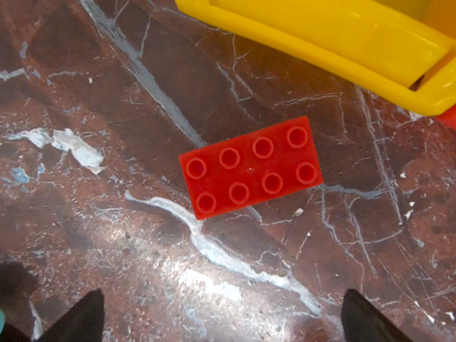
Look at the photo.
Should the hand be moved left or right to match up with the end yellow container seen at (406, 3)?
Right
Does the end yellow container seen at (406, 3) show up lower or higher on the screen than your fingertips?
Higher
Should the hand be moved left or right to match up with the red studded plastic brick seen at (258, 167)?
Right
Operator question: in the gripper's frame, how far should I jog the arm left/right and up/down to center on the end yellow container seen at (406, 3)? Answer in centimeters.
9.5 centimeters to the right and 9.1 centimeters up
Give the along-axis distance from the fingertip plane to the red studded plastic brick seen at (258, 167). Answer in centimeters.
Approx. 5.0 centimeters
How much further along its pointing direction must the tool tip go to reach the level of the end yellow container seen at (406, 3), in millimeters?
Approx. 89 millimeters
